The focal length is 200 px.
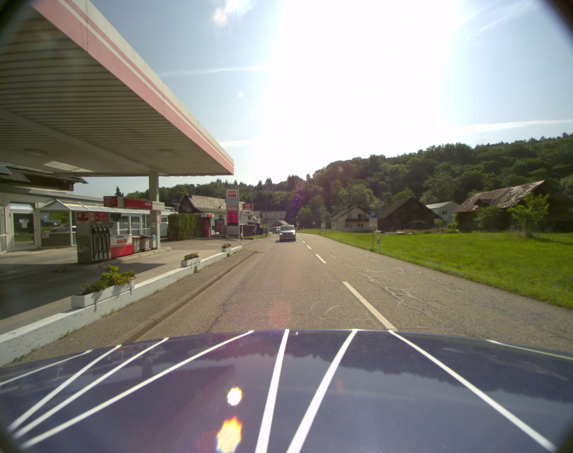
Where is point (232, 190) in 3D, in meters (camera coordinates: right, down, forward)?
(-6.98, -4.84, 25.28)

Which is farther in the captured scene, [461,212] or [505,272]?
[461,212]

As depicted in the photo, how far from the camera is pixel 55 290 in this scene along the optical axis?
5.43 metres

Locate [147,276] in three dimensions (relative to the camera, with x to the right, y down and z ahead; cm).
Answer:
(-480, 162, 687)

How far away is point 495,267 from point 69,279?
16427mm

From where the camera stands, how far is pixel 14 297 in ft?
16.2

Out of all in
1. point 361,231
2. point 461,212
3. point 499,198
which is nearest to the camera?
point 499,198

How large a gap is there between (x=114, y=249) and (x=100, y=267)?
1.01 meters

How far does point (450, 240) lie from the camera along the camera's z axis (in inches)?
814

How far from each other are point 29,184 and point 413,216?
54.7 m

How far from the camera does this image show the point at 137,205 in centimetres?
943

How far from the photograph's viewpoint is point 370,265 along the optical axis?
982 centimetres

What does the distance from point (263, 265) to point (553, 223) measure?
38.2 meters

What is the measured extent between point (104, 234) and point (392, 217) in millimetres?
44921

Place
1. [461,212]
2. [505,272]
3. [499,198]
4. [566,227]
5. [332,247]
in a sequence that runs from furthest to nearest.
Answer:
[461,212]
[499,198]
[566,227]
[332,247]
[505,272]

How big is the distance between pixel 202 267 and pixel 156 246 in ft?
19.0

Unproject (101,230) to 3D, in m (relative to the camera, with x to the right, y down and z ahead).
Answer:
(-7.22, 0.05, 7.81)

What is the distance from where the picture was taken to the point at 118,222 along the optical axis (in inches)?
336

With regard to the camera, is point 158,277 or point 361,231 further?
point 361,231

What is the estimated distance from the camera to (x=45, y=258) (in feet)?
33.9

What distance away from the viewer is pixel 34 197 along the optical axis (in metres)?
11.7

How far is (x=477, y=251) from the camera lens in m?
14.1

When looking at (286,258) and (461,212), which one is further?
(461,212)
